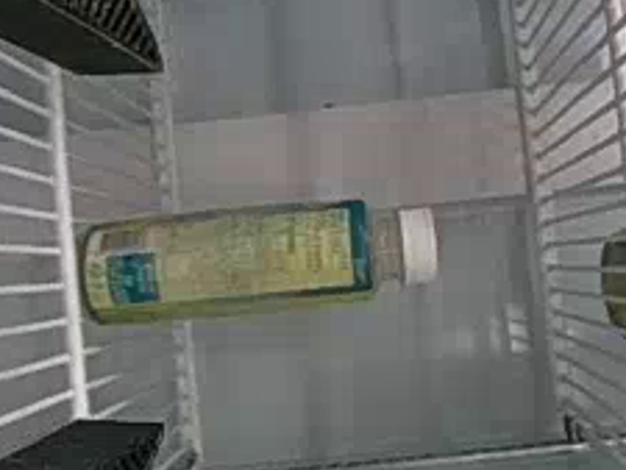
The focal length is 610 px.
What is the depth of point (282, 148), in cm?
47.1
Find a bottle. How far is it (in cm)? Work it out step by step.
Position in the image: (276, 257)
Edges: (82, 276), (434, 243)
Size in pixels = √((434 - 82)² + (276 - 243)²) = 354 px
Actual size ≈ 17.6 cm
Depth = focal length · actual size / size in pixels = 610 · 17.6 / 354 = 30.3 cm
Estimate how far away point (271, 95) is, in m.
0.488
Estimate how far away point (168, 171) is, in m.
0.462
